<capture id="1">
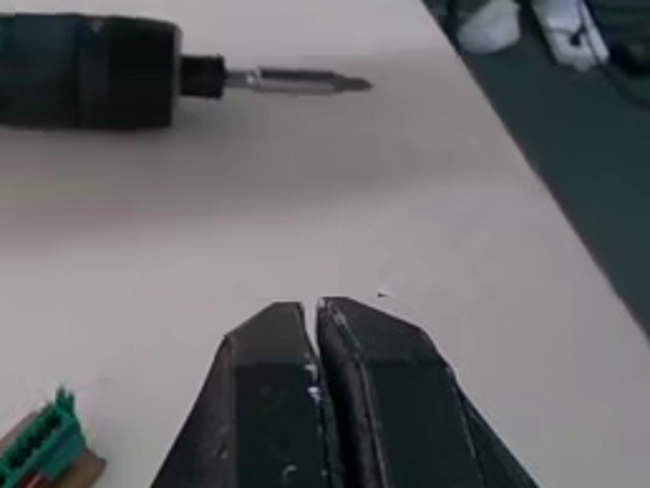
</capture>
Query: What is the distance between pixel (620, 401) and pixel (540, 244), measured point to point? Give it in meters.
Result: roughly 0.057 metres
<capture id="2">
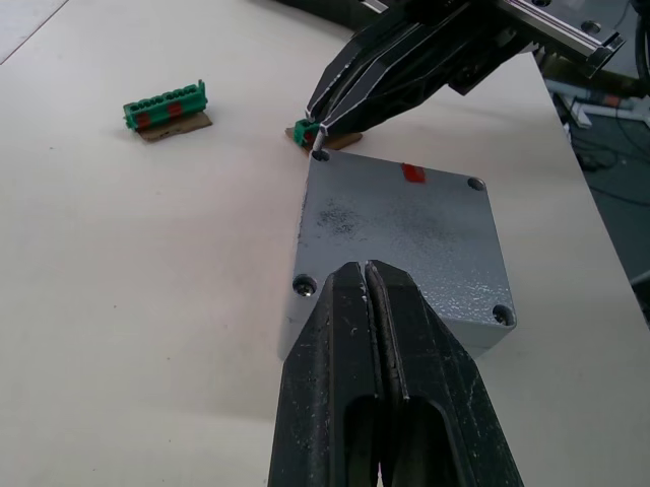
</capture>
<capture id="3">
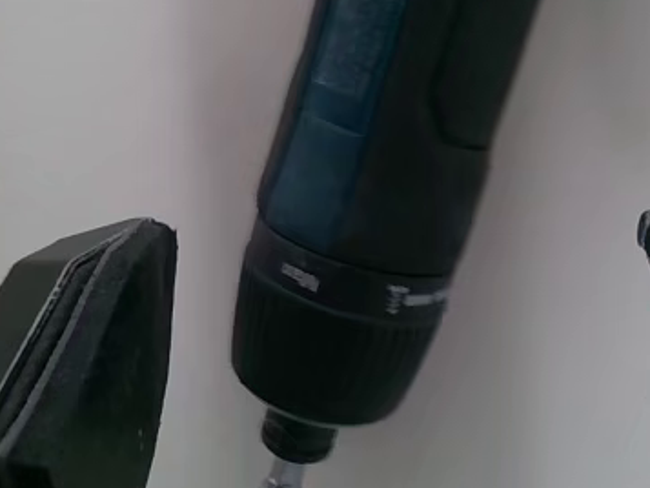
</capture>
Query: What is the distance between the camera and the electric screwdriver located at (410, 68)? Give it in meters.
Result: roughly 0.115 metres
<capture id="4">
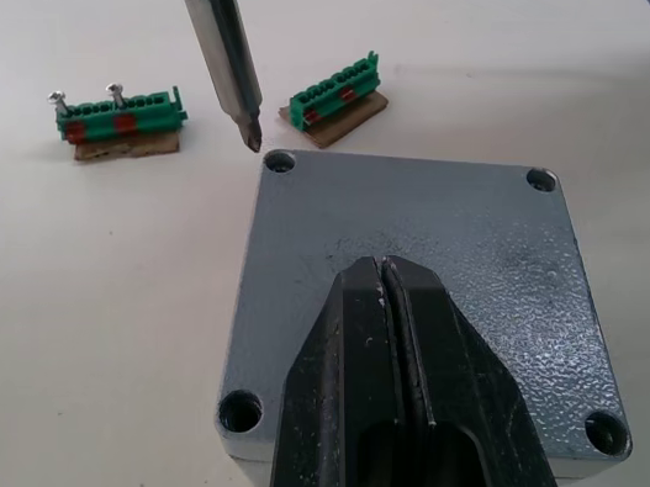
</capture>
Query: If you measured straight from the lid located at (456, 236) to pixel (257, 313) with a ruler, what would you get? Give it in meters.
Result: roughly 0.049 metres
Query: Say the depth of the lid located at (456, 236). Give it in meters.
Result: roughly 0.112 metres
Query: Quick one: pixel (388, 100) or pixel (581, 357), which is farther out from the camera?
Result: pixel (388, 100)
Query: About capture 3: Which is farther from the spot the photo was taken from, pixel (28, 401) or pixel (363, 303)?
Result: pixel (363, 303)
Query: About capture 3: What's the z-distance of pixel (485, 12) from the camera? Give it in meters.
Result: roughly 0.113 metres
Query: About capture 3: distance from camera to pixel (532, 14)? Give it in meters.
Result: roughly 0.120 metres
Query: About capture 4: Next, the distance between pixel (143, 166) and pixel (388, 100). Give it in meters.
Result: roughly 0.106 metres
